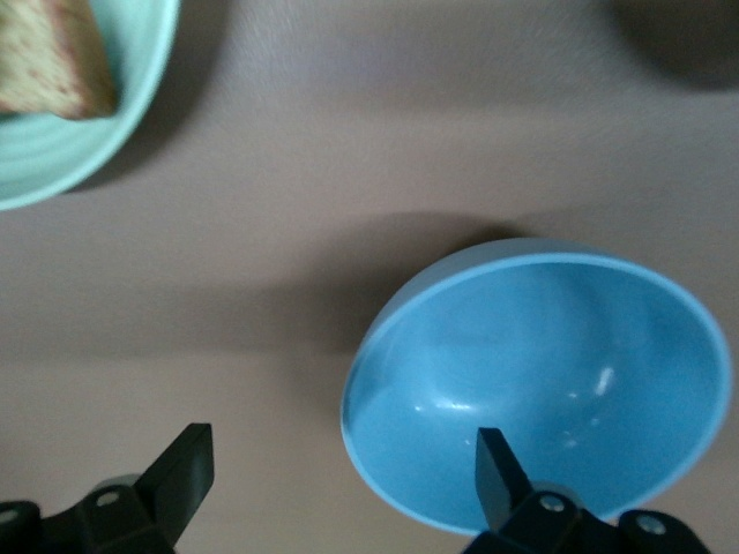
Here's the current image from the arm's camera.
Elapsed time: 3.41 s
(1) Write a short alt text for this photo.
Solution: Robot gripper near tableware, seen from above
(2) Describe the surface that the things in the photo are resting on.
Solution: They are resting on a plain, smooth, greyish-beige surface.
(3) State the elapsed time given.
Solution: 3.41 s
(4) Fingertips: closer than 5.7 cm to the blue bowl at 543,394? True or false?
Solution: false
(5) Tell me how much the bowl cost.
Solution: I can't tell what the bowl cost from a photo.
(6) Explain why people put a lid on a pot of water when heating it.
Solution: A lid traps heat and steam, so the water boils sooner and uses less energy.
